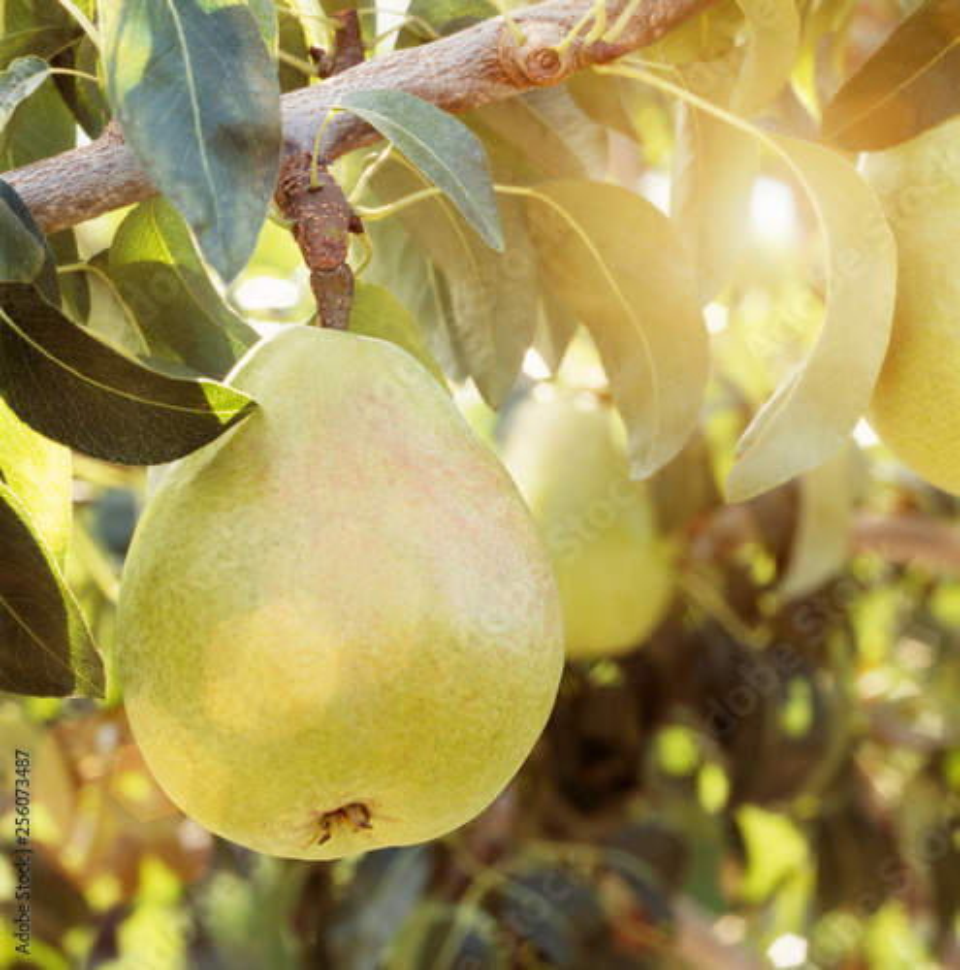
camera depth of pixel (324, 712): 11.7 inches
camera depth of the yellow-green pear at (336, 610): 11.8 inches
camera depth of the small branch node at (540, 55): 13.3 inches
camera depth of the green leaf at (838, 338): 13.5 inches
camera depth of pixel (237, 689): 11.8 inches
